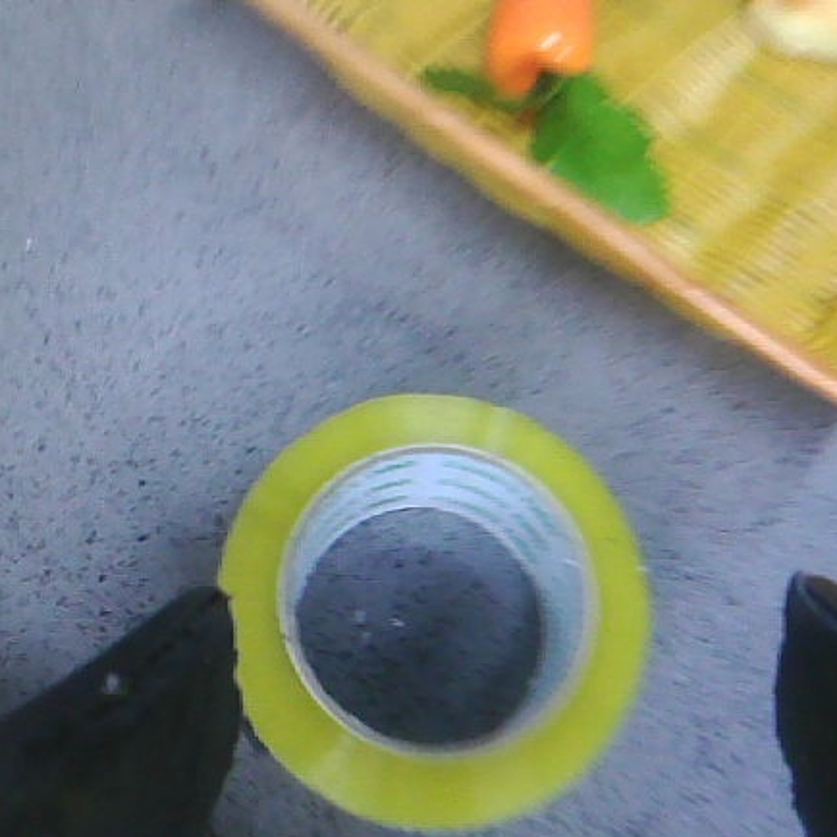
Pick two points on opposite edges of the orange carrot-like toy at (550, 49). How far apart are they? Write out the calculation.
Actual size ≈ 4.0 cm
Opposite edges: (488, 49), (593, 49)
Size in pixels = 593 - 488 = 105 px
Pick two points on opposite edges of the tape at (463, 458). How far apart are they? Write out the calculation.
Actual size ≈ 11.3 cm
Opposite edges: (400, 396), (477, 825)
Size in pixels = sqrt((477 - 400)^2 + (825 - 396)^2) = 436 px
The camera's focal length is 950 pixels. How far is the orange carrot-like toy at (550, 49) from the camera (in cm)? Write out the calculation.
Depth = focal length * actual size / size in pixels = 950 * 4.0 / 105 = 36.2 cm
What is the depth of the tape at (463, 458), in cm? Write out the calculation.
Depth = focal length * actual size / size in pixels = 950 * 11.3 / 436 = 24.6 cm
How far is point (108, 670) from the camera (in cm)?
8.8
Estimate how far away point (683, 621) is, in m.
0.305
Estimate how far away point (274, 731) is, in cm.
22.8
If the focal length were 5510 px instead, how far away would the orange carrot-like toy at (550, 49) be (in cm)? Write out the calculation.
Depth = focal length * actual size / size in pixels = 5510 * 4.0 / 105 = 209.9 cm
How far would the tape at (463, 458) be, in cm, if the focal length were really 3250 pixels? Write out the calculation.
Depth = focal length * actual size / size in pixels = 3250 * 11.3 / 436 = 84.2 cm
